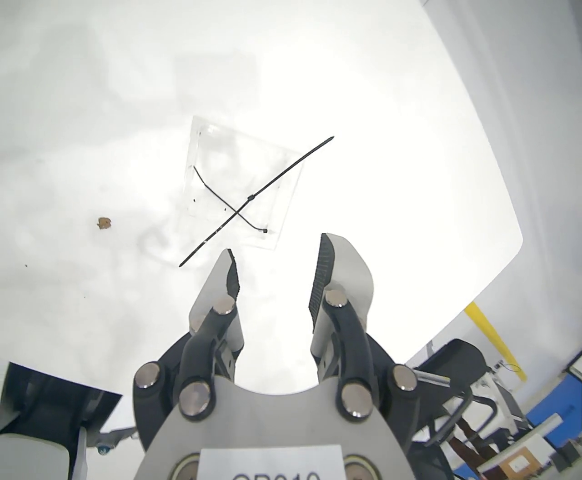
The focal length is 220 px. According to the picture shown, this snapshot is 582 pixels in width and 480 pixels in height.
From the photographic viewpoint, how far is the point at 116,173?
0.198 metres

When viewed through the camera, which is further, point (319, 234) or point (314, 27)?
point (319, 234)

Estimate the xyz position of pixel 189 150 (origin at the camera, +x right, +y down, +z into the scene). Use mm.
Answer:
(-87, -82, 205)

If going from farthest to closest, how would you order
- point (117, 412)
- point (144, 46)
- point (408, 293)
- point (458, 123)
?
point (117, 412) → point (408, 293) → point (458, 123) → point (144, 46)

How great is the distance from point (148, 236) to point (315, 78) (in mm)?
227

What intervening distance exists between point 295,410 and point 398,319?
0.393 m

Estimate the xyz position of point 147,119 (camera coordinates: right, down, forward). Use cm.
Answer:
(-11.8, -10.3, 18.6)

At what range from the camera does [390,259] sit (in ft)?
1.056

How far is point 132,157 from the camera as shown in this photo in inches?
7.71

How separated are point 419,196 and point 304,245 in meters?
0.170

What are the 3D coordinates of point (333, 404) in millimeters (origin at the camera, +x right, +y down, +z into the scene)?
(14, 46, 60)

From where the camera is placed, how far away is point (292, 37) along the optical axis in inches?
7.22

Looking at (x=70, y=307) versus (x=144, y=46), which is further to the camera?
(x=70, y=307)

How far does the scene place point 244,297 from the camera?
288mm

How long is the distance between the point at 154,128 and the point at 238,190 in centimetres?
9.1

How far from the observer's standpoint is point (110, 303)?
0.246 m

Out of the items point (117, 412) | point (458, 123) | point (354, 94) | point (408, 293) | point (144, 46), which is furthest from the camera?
point (117, 412)

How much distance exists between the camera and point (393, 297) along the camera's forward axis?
35.7 centimetres

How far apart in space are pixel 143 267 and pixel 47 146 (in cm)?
13.7

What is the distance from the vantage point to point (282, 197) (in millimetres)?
246

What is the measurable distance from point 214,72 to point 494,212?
1.425ft

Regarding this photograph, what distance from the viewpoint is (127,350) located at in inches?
10.80

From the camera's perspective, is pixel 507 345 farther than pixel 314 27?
Yes
